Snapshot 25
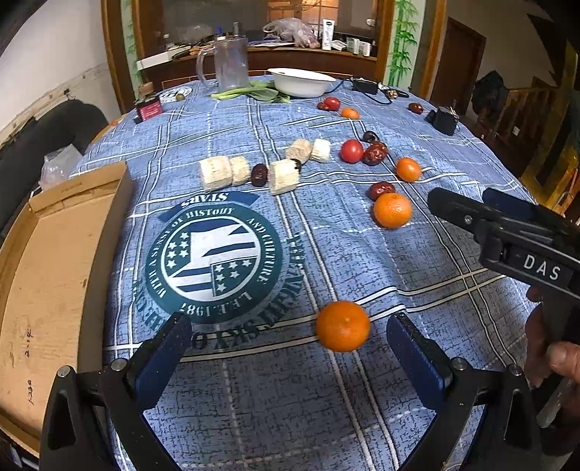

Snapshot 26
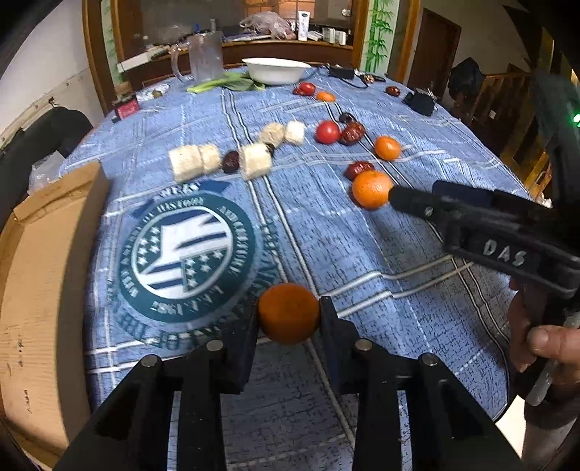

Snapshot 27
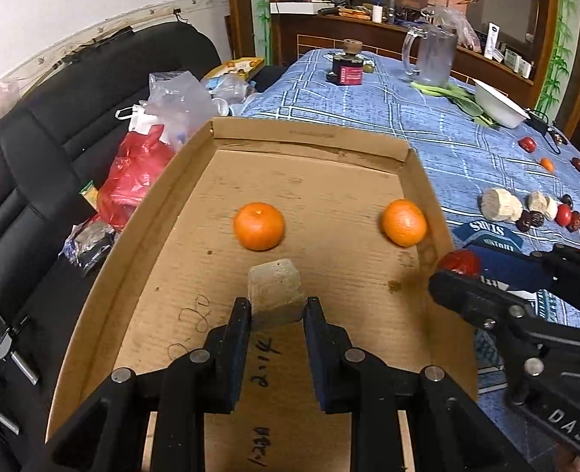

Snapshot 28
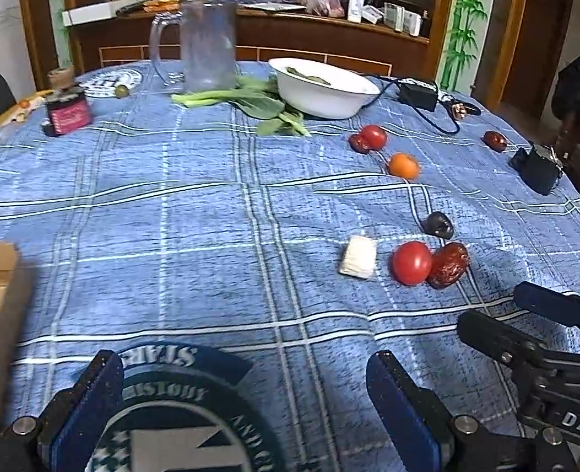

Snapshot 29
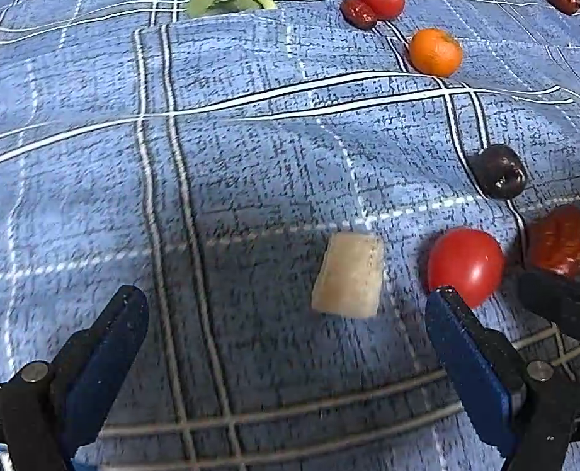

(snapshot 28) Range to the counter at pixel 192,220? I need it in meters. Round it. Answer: roughly 0.26 m
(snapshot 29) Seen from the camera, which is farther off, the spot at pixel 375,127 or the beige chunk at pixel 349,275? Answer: the spot at pixel 375,127
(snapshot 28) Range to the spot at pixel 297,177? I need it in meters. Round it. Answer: roughly 0.31 m
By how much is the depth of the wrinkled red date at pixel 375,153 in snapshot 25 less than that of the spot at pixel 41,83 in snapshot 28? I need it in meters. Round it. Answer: 0.77 m
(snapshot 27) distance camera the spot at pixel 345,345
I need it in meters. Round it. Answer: roughly 0.09 m
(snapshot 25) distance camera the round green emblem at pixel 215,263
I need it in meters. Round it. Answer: roughly 0.18 m
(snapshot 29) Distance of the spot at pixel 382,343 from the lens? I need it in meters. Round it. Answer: roughly 0.14 m
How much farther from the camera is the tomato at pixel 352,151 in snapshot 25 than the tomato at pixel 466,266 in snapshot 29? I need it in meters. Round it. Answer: 0.14 m
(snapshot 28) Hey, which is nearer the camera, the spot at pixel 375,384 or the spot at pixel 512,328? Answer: the spot at pixel 375,384
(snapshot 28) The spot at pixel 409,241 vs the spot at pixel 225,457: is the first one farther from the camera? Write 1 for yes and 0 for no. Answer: 1
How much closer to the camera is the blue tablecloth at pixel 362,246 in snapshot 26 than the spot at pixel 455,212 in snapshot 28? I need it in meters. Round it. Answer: 0.14 m
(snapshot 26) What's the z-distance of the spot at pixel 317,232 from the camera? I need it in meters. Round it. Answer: roughly 0.17 m
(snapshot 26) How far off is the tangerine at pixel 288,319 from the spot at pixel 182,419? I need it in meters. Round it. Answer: roughly 0.07 m
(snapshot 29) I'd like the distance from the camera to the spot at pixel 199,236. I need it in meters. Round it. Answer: roughly 0.15 m
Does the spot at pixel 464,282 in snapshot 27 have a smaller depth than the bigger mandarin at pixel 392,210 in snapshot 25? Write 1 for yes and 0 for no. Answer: 1
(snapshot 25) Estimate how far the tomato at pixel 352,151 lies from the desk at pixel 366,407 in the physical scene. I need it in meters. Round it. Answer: roughly 0.26 m
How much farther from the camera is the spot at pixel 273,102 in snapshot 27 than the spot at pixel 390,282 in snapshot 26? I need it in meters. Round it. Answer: 0.18 m
